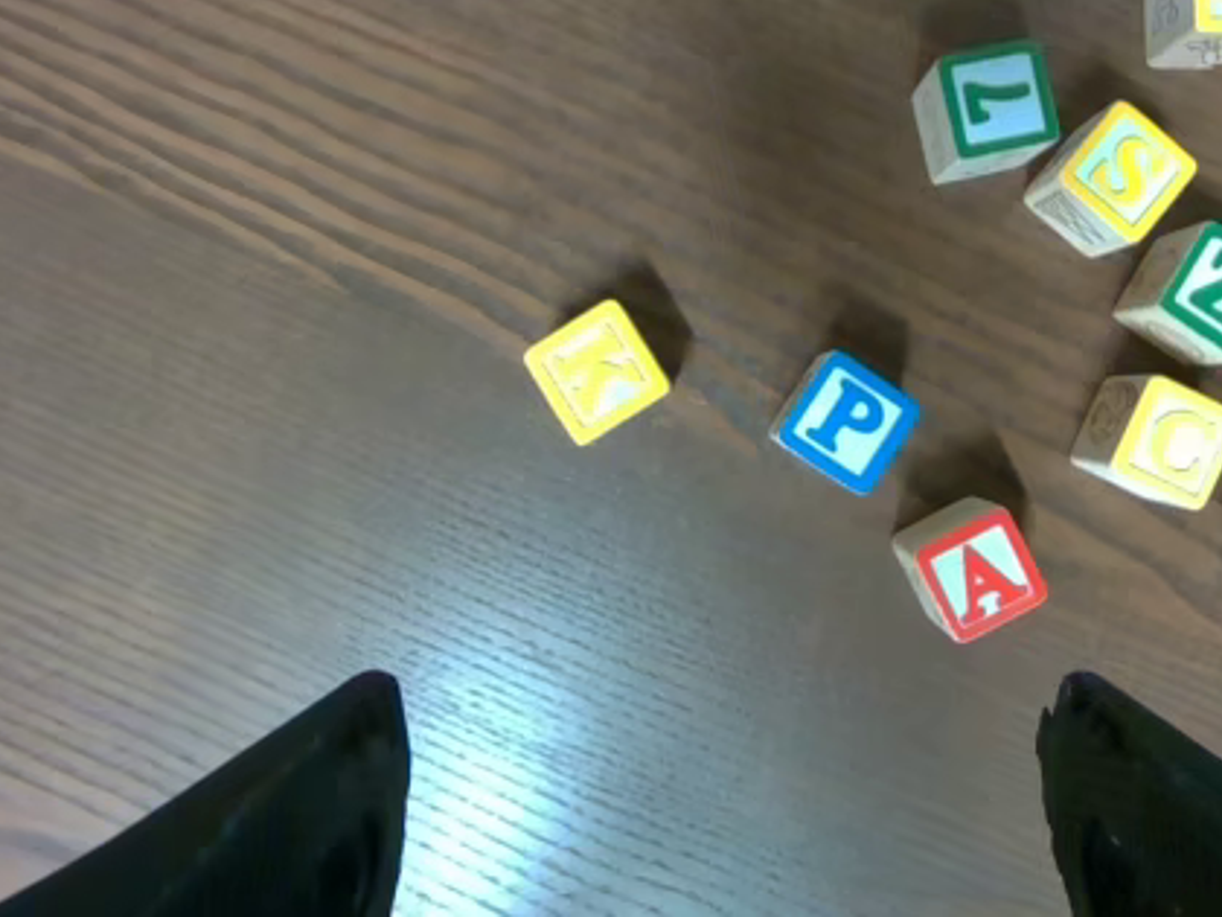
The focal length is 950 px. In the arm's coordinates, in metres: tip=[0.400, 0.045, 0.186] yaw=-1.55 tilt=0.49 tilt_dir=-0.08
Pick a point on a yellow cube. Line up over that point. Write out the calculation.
Yellow cube: at (597, 368)
Going straight down, the gripper lands at: (678, 526)
Offset right in the image ≈ -0.023 m
Offset up in the image ≈ 0.046 m
Image right, in the arm's axes = (cos(yaw), sin(yaw)) = (cos(-1.55), sin(-1.55)) = (0.021, -1.000)
Image up, in the arm's axes = (-sin(yaw), cos(yaw)) = (1.000, 0.021)
Move = offset right × image right + offset up × image up = -0.023 × (0.021, -1.000) + 0.046 × (1.000, 0.021) = (0.046, 0.024) m
New position = tip + move = (0.400, 0.045) + (0.046, 0.024) = (0.446, 0.069) m
Length of the move = √(0.046² + 0.024²) = 0.052 m
Lined up already (within 0.02 m)? 0.052 ≥ 0.02, so no
